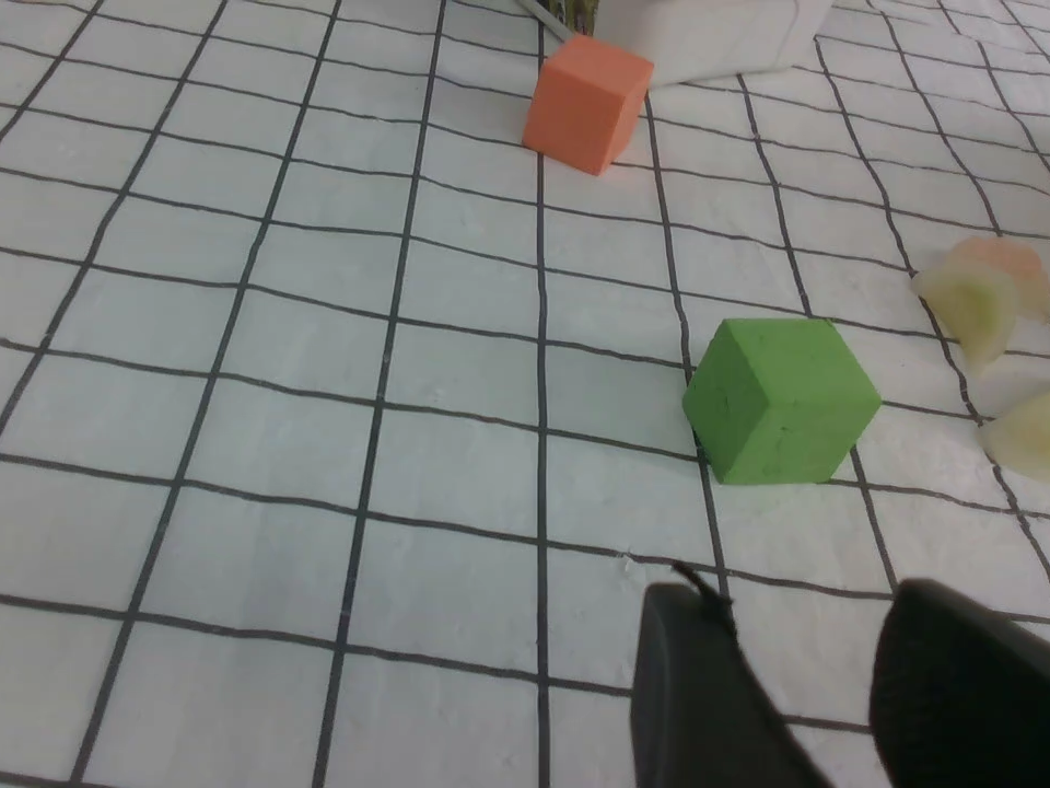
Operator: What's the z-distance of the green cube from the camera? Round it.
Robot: 11 inches
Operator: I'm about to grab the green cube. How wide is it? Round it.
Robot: 2 inches
